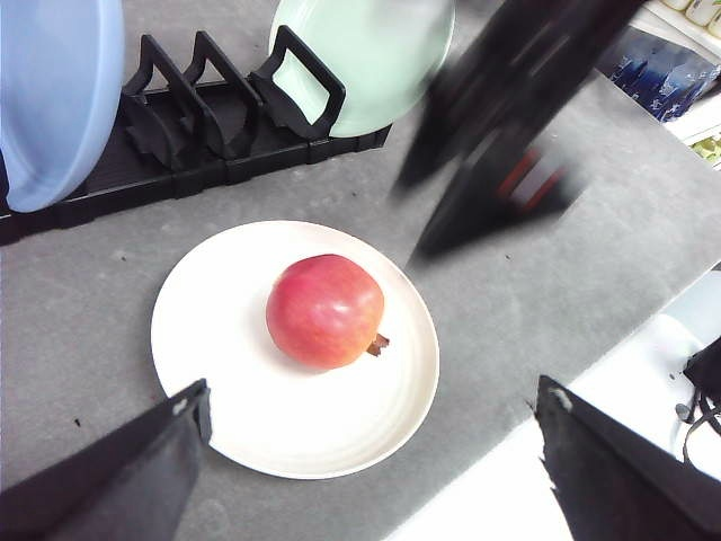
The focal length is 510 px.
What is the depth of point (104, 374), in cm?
32.5
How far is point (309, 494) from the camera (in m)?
0.323
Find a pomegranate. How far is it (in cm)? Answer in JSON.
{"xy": [323, 309], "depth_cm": 32.0}
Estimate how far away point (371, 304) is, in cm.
34.0
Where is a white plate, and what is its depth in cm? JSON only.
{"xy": [288, 419], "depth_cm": 34.3}
